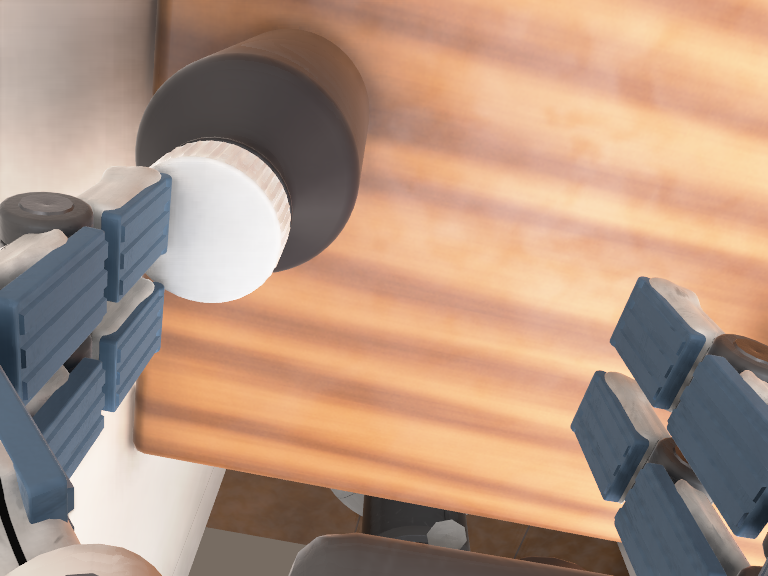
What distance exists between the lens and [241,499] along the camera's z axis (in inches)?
64.44

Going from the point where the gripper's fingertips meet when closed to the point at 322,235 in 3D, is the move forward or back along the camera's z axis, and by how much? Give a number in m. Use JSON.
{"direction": "forward", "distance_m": 0.043}

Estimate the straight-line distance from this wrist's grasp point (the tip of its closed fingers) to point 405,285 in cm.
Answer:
18.0

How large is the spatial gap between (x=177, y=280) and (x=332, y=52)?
0.137 metres

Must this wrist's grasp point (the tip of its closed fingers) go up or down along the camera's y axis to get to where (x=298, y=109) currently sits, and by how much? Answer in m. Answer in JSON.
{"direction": "up", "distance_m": 0.059}

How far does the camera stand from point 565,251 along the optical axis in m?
0.318

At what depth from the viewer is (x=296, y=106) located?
17.4cm

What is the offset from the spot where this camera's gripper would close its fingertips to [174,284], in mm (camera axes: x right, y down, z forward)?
(-53, -9, 2)

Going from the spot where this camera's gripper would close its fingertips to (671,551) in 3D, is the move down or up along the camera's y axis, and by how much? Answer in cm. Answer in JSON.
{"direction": "down", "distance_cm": 4.2}

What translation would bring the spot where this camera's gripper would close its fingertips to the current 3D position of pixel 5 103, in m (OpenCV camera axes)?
(-0.112, -0.062, 0.030)

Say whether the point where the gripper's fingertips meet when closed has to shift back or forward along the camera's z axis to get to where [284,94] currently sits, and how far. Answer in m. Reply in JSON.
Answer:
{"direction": "forward", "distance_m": 0.024}

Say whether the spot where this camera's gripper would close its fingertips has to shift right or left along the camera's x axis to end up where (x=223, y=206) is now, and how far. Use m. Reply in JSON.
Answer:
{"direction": "left", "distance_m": 0.039}

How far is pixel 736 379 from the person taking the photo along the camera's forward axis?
0.111m

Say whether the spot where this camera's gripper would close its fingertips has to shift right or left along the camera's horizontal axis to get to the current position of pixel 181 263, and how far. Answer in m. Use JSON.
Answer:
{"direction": "left", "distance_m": 0.051}

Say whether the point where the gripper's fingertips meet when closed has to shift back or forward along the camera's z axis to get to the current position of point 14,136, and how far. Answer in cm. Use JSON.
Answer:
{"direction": "forward", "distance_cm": 3.8}

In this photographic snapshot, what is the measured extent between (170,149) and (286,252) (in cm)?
4.5

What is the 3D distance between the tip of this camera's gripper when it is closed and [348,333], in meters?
0.195

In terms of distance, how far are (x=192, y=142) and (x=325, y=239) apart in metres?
0.055

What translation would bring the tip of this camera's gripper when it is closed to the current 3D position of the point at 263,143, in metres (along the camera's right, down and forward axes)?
(-0.035, -0.048, 0.018)

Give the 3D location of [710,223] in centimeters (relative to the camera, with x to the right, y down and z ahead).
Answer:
(16.4, -3.2, 30.9)
